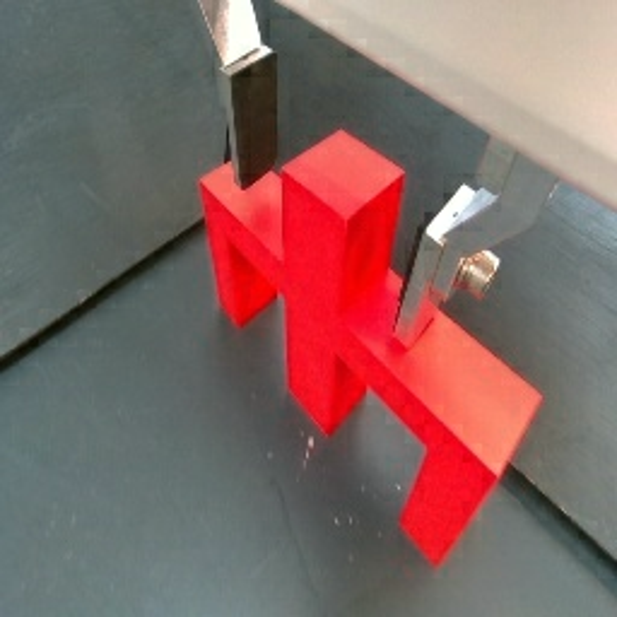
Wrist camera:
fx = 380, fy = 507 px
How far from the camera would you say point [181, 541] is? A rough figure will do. 0.16 m.
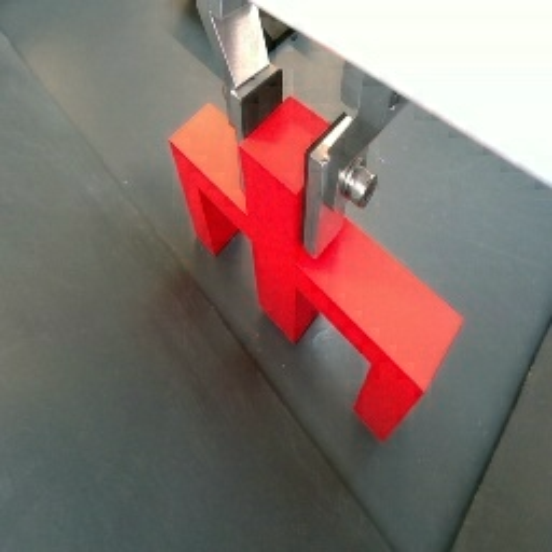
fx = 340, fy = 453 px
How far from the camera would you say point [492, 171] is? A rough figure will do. 0.26 m.
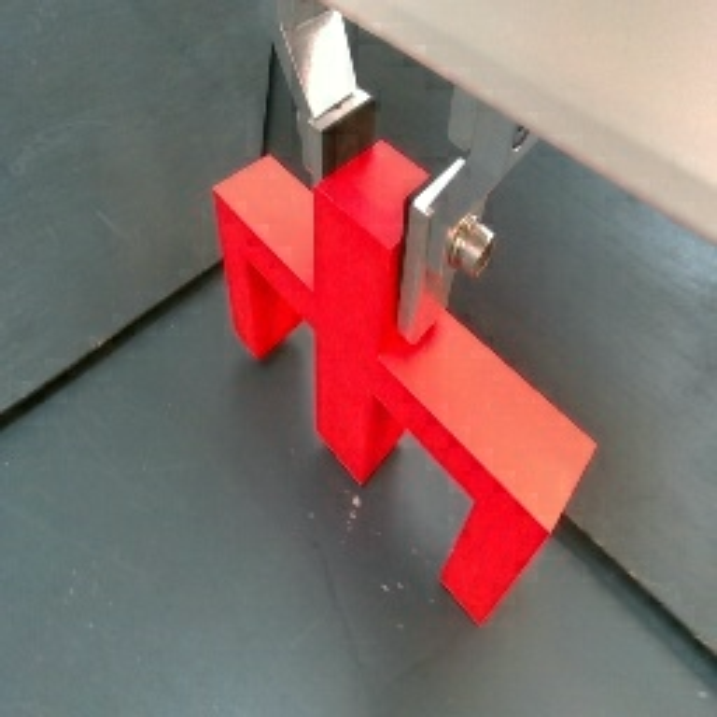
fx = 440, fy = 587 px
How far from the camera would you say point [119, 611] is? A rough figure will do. 0.17 m.
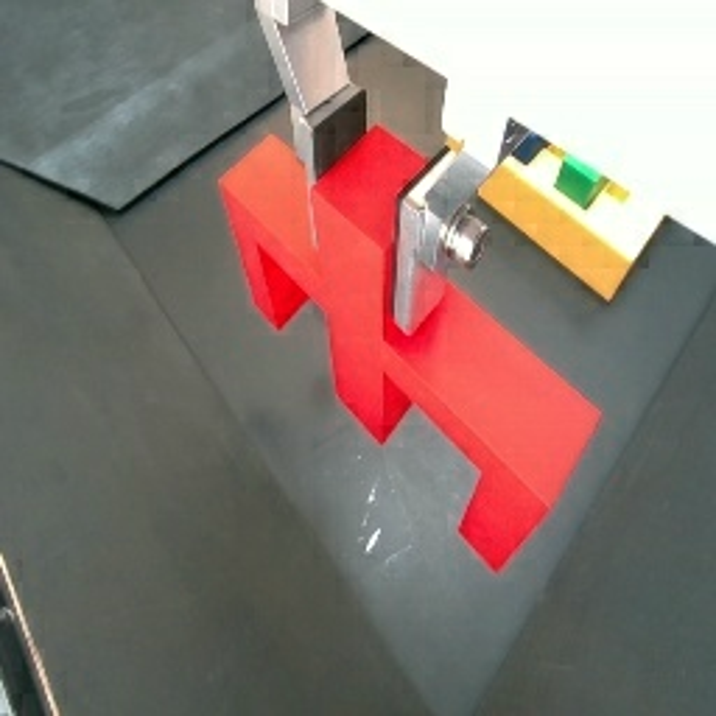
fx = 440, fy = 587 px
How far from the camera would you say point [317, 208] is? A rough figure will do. 0.14 m.
